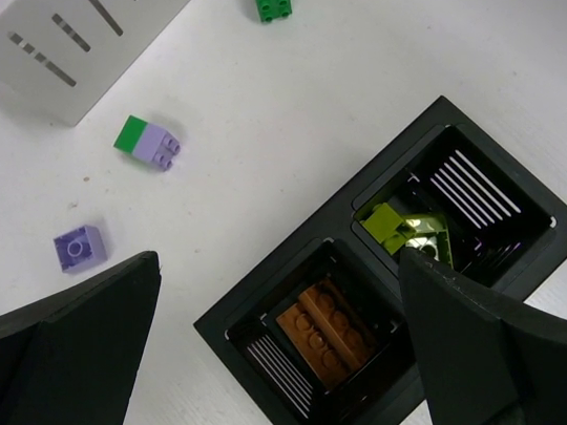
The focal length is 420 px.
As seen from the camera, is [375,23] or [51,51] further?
[375,23]

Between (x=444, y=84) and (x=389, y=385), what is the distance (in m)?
0.27

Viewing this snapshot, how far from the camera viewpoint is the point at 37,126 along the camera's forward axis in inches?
16.00

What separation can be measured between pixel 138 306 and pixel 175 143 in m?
0.26

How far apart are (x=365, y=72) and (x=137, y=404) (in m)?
0.35

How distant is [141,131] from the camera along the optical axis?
14.03 inches

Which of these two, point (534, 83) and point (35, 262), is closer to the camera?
point (534, 83)

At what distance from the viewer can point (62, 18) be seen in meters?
0.32

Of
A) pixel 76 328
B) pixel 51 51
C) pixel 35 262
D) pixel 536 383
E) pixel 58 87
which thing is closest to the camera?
pixel 536 383

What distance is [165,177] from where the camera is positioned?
380mm

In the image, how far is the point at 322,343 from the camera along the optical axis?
1.005 ft

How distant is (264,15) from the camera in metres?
0.39

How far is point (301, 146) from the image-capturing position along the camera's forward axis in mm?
370

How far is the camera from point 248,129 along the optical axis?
1.243 ft

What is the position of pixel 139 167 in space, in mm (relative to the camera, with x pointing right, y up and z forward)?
(-133, 42, 385)

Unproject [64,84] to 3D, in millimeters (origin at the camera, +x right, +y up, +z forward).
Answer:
(-189, 111, 358)

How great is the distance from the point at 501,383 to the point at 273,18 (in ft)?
1.26

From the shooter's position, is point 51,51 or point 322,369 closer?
point 322,369

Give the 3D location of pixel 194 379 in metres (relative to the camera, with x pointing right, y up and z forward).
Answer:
(-0.073, -0.137, 0.344)

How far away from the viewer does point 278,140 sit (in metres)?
0.37

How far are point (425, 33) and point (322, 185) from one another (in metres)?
0.17

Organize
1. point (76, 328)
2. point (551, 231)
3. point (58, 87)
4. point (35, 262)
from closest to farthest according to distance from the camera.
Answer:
point (76, 328), point (551, 231), point (58, 87), point (35, 262)

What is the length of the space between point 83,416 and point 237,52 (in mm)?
359
